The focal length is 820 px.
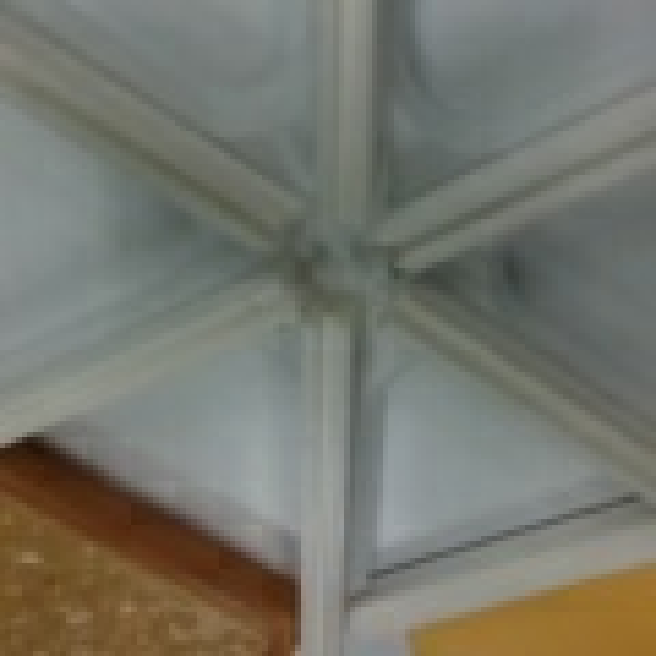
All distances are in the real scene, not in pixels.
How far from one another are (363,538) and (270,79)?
0.09 m

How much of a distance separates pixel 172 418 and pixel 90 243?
0.132 feet

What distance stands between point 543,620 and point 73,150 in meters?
0.13

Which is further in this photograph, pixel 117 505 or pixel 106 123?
pixel 117 505

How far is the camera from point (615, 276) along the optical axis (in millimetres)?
145

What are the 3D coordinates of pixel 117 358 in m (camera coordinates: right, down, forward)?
(-0.041, 0.001, 0.144)

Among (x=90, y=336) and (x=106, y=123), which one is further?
(x=90, y=336)

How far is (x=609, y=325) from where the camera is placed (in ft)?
0.49

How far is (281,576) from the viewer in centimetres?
18.4

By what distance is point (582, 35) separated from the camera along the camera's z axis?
0.12 meters

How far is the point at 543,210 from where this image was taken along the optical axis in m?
0.12

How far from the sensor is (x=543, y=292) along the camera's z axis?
0.15 m

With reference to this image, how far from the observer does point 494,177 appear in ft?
0.41

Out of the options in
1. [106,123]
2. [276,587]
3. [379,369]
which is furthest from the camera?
[276,587]

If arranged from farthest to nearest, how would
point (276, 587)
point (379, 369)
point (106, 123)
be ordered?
1. point (276, 587)
2. point (379, 369)
3. point (106, 123)

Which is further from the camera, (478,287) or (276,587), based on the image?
(276,587)

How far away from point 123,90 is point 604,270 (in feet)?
0.28

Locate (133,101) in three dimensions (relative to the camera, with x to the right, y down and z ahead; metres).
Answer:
(-0.034, -0.039, 0.129)

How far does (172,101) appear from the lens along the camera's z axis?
0.13 m

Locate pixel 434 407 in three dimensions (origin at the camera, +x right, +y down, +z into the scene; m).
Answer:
(0.016, 0.011, 0.162)

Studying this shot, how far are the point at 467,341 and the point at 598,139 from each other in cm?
3.6

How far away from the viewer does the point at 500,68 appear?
0.13 metres
